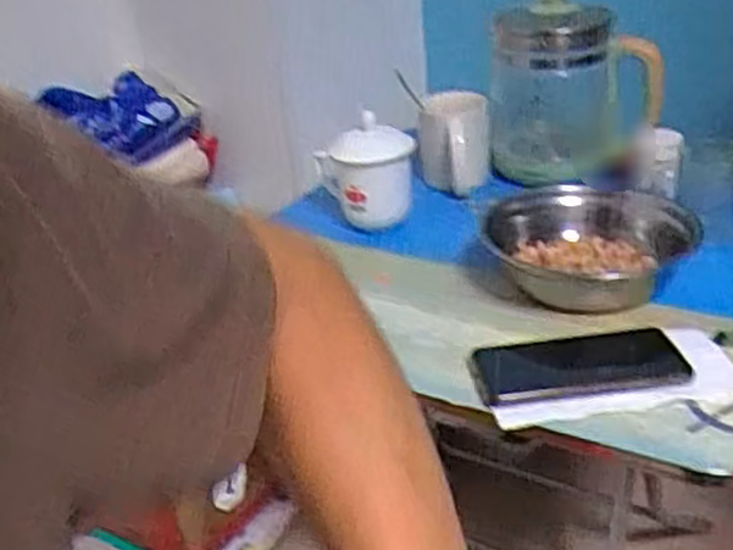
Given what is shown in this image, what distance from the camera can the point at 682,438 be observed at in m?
0.58

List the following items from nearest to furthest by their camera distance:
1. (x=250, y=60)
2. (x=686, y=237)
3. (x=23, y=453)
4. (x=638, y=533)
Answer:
(x=23, y=453) < (x=686, y=237) < (x=638, y=533) < (x=250, y=60)

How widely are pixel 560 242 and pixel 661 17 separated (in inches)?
9.89

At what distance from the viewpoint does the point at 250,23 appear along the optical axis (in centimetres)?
118.0

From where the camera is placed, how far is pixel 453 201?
3.130ft

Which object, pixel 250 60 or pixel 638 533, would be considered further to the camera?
pixel 250 60

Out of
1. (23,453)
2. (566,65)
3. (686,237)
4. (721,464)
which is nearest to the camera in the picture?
(23,453)

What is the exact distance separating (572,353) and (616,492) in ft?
1.41

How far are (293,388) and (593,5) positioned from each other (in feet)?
2.20

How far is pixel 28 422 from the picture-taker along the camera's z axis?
23.9cm

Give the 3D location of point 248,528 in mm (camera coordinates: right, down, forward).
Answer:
(-160, 344, 1125)

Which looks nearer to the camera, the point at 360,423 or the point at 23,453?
the point at 23,453

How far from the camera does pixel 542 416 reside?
0.61 m

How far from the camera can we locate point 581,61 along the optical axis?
34.42 inches

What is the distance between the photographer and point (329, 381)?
33.6 cm

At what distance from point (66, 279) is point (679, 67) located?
847 millimetres

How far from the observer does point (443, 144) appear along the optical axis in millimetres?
940

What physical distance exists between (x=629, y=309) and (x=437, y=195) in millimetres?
323

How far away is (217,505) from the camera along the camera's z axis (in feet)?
3.04

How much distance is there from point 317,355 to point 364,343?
0.077ft

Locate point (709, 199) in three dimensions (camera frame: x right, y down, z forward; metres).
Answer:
(0.348, -0.077, 0.833)

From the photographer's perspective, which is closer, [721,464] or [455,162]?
[721,464]

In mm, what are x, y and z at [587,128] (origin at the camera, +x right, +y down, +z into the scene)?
(260, -172, 968)
